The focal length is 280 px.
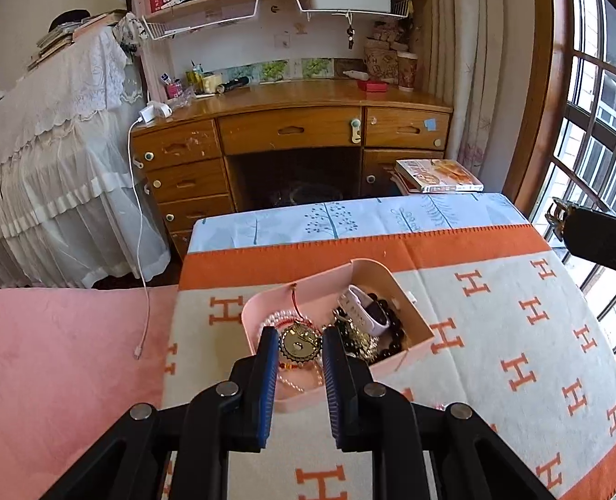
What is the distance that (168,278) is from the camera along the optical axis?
4.042 ft

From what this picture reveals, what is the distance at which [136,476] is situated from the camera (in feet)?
0.12

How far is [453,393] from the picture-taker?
25.3cm

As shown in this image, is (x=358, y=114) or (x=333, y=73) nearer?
(x=358, y=114)

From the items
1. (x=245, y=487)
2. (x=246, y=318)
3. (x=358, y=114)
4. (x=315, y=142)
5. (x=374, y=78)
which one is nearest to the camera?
(x=245, y=487)

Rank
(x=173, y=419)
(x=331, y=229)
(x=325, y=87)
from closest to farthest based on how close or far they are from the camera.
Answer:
(x=173, y=419) < (x=331, y=229) < (x=325, y=87)

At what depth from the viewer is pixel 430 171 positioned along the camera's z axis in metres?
0.80

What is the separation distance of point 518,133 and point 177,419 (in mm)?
1067

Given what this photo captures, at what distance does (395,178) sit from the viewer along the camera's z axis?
0.89 m

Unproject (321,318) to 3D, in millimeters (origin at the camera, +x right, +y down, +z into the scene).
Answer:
(16, 83, 334)

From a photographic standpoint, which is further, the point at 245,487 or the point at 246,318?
the point at 246,318

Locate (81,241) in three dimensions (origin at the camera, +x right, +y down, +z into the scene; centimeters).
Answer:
(-105.6, -5.7, 101.1)

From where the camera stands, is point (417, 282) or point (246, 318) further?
point (417, 282)

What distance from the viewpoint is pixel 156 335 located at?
0.46m

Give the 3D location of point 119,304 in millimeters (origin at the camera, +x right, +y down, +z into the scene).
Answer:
(-417, 117, 518)

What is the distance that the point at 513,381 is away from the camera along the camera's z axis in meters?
0.25

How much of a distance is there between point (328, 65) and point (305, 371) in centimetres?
138.7

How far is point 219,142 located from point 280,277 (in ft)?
2.37

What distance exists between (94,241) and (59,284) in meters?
0.46

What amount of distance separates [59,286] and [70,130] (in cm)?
89.6

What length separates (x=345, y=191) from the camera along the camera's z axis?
1.30 meters

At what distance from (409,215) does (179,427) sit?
48.7 centimetres

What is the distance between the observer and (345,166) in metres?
1.24
